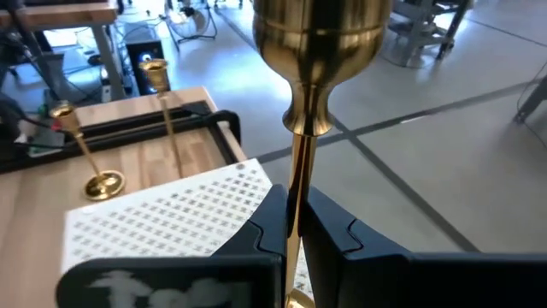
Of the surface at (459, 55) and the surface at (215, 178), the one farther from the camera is the surface at (459, 55).
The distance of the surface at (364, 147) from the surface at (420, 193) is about 0.46 m.
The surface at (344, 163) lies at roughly 1.79 m from the camera.
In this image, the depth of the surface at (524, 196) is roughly 1.64 m.
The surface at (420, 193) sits 1.62 m from the camera.
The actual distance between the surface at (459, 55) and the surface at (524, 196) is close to 2.17 m.
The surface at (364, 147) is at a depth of 1.91 m.
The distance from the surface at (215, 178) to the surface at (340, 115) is 1.98 m.
